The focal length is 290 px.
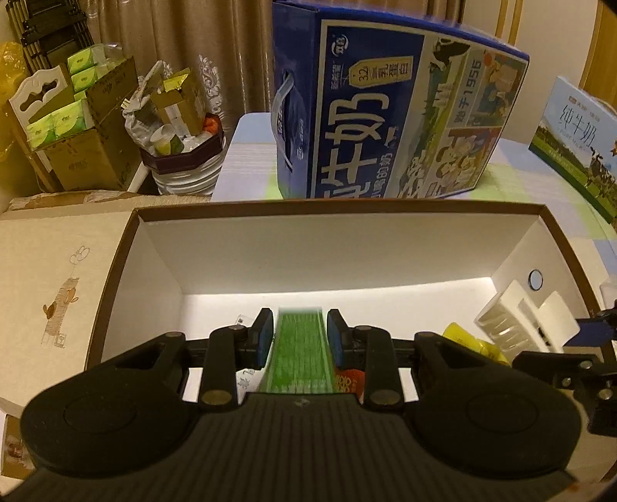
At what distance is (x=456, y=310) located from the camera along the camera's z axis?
10.00 inches

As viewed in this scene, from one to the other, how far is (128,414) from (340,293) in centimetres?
23.2

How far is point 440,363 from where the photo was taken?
6.9 cm

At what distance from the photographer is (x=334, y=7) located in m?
0.139

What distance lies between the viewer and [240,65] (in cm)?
114.2

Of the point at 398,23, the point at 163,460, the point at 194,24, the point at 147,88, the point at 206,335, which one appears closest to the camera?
the point at 163,460

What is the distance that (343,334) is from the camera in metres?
0.111

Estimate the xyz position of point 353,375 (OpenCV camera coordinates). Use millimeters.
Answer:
(38, 97, 194)

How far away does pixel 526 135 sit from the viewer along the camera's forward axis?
24.82 inches

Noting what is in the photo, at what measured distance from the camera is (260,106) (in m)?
1.312

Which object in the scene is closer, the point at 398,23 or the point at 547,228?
the point at 398,23

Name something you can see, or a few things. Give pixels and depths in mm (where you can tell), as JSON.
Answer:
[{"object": "open white box", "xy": [270, 247], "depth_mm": 209}, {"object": "blurred green carton", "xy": [301, 355]}]

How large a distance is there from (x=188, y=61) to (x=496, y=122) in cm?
141.3

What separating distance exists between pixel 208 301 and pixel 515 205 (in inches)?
11.30

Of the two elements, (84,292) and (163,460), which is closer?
(163,460)

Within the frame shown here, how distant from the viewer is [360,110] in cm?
20.6

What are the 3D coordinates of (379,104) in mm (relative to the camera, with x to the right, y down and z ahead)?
(63, -113, 206)

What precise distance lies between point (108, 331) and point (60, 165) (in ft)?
3.139
